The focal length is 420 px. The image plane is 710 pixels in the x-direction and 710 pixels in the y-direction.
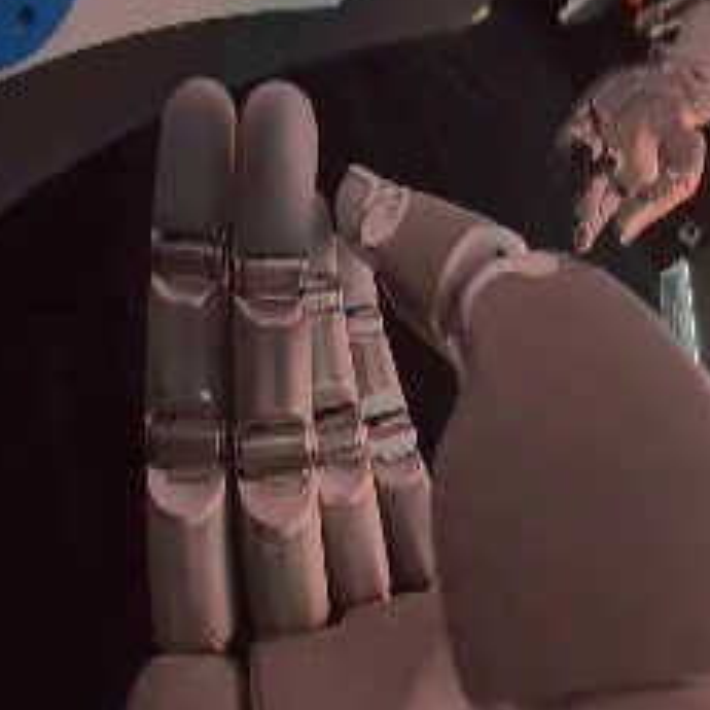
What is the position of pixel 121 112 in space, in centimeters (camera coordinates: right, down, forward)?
(-17.5, -13.5, 26.5)

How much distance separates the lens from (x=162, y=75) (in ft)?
0.88

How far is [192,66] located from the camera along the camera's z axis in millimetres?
287

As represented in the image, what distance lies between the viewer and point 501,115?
54.45 inches

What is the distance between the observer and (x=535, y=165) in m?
1.46

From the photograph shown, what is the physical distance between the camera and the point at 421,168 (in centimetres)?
100.6

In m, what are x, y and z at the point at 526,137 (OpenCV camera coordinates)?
(0.665, -0.715, 1.481)

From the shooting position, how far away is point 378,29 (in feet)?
1.53

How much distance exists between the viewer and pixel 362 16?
0.41m

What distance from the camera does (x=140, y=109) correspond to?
0.28 m

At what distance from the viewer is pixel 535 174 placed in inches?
56.41
